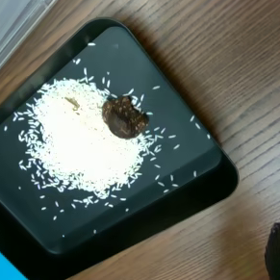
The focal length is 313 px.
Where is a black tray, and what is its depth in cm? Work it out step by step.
Position in the image: (196, 189)
Endpoints: (17, 89), (138, 242)
Apparent size = √((138 − 17)² + (242 − 89)²) = 195 px
True size ≈ 19.9 cm
Depth = focal length × true size ÷ apparent size = 313 × 19.9 ÷ 195 = 31.9 cm
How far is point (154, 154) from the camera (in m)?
0.309
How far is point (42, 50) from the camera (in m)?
0.295
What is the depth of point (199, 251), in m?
0.346
